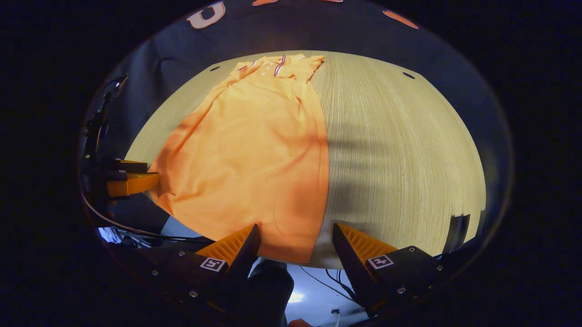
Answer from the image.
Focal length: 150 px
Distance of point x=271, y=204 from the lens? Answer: 0.152 m.
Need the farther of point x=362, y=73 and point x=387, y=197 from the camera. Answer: Point x=362, y=73.
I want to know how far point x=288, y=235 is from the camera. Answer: 0.136 m.
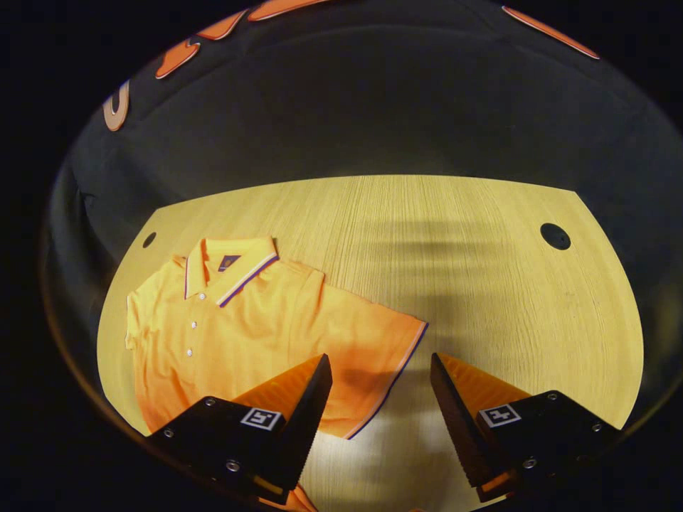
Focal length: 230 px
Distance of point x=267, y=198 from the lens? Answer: 0.386 m.
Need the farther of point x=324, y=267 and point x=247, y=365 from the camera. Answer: Point x=324, y=267.
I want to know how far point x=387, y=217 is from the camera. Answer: 0.290 m.
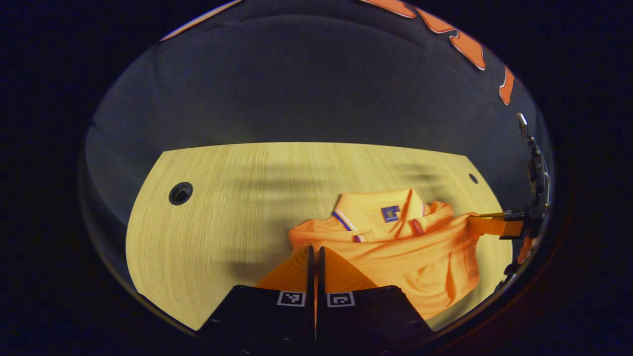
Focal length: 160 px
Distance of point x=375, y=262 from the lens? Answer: 0.174 m.
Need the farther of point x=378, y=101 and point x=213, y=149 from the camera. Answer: Point x=213, y=149.
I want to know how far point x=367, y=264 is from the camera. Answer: 0.171 m.
